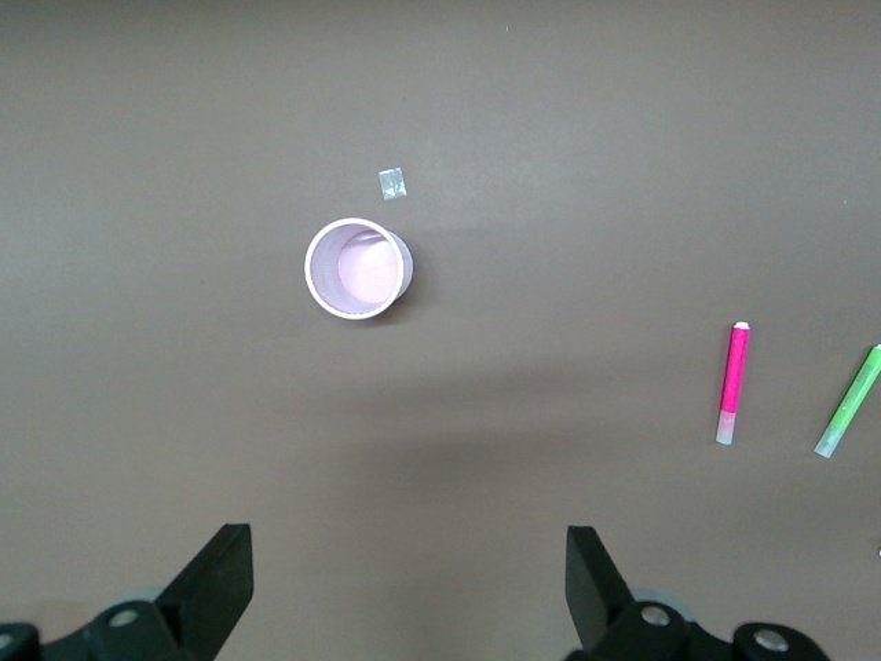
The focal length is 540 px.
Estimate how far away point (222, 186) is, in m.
0.557
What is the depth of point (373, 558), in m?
0.611
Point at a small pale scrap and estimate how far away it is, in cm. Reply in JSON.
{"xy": [390, 178], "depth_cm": 54.8}
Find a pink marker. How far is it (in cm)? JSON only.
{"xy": [738, 344], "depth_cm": 55.1}
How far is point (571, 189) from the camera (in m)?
0.541
